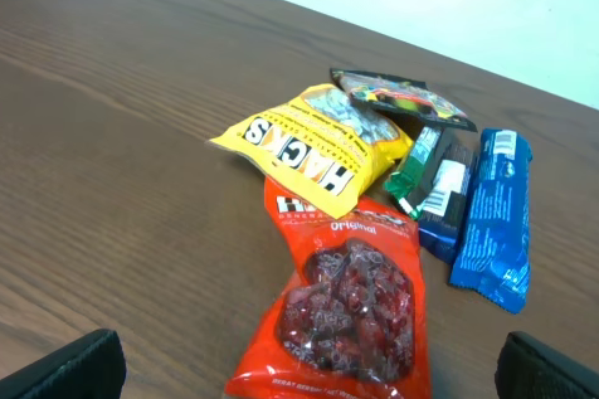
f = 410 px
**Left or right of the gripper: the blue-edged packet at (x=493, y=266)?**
right

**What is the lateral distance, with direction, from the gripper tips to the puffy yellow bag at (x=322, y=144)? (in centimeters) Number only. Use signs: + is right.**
+1.1

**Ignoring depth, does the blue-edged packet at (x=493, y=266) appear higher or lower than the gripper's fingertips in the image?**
higher

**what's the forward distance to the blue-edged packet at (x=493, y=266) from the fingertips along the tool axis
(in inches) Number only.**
6.2

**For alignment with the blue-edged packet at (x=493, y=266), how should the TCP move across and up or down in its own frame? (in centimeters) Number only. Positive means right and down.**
[+12.6, +8.3]

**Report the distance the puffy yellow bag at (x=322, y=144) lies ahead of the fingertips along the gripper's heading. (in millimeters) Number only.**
209

